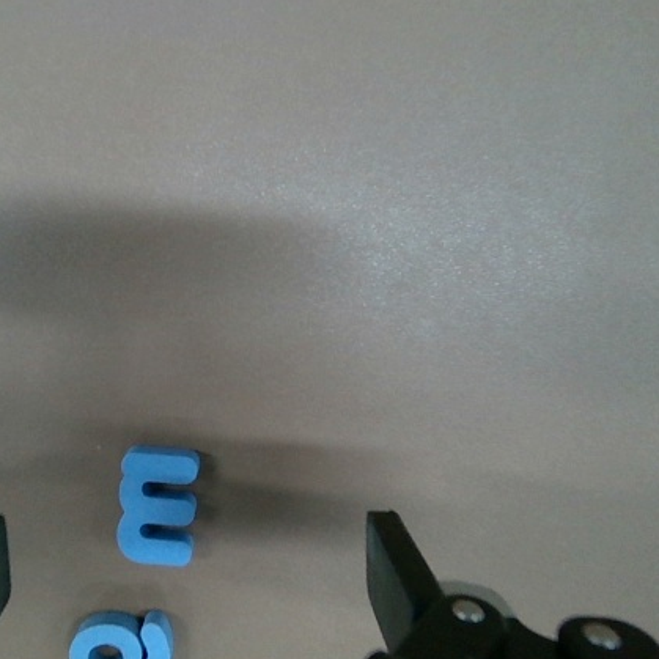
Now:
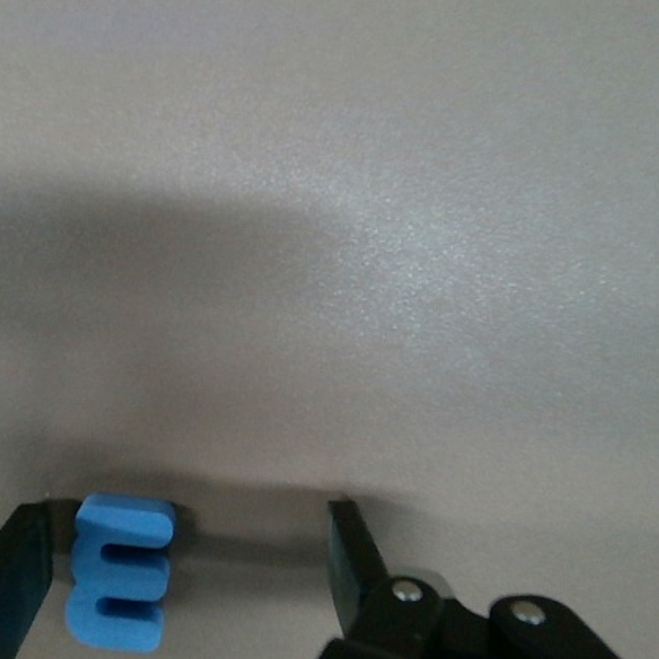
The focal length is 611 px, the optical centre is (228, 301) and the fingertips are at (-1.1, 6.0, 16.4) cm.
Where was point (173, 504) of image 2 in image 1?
[197, 451]
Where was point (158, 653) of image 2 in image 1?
[190, 567]
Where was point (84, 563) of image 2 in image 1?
[129, 497]
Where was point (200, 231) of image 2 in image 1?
[208, 236]
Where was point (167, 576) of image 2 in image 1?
[195, 507]
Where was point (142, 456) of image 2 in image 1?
[172, 415]
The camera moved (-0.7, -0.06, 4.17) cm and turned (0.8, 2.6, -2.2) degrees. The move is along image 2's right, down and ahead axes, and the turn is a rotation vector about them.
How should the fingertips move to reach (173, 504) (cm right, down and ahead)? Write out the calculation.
In image 1: (197, 451)
Lens distortion: small
Without the rotation = (197, 451) rotated by (-0.8, -2.6, 2.2) degrees = (163, 459)
Parallax in y = 459 - 504 = -45 px
Pixels from centre = 459 - 301 = 158 px
Depth = (focal length * move down - pixels from centre * move ahead) / parallax = (611 * (-0.06) - 158 * 4.17) / (-45) = (-36.66 - 658.86) / (-45) = -695.52 / (-45) = 15.5 cm
Right of the camera = (x - centre x) * depth / focal length = (173 - 228) * 15.5 / 611 = -1.4 cm
Down from the camera = (y - centre y) * depth / focal length = (504 - 301) * 15.5 / 611 = 5.1 cm
Offset = (right, down, depth) - fingertips = (-1.4, 5.1, 15.5) - (-1.1, 6.0, 16.4) = (-0.3, -0.9, -0.9) cm
Would closing now pinch that exact spot? yes
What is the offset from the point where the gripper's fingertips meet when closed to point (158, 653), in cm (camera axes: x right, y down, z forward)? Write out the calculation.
In image 1: (190, 567)
Lens distortion: small
Without the rotation = (190, 567) rotated by (-0.8, -2.6, 2.2) degrees = (151, 576)
Parallax in y = 576 - 653 = -77 px
Pixels from centre = 576 - 301 = 275 px
Depth = (focal length * move down - pixels from centre * move ahead) / parallax = (611 * (-0.06) - 275 * 4.17) / (-77) = (-36.66 - 1146.75) / (-77) = -1183.41 / (-77) = 15.4 cm
Right of the camera = (x - centre x) * depth / focal length = (158 - 228) * 15.4 / 611 = -1.8 cm
Down from the camera = (y - centre y) * depth / focal length = (653 - 301) * 15.4 / 611 = 8.9 cm
Offset = (right, down, depth) - fingertips = (-1.8, 8.9, 15.4) - (-1.1, 6.0, 16.4) = (-0.7, 2.9, -1.0) cm
Would closing now pinch that exact spot? no
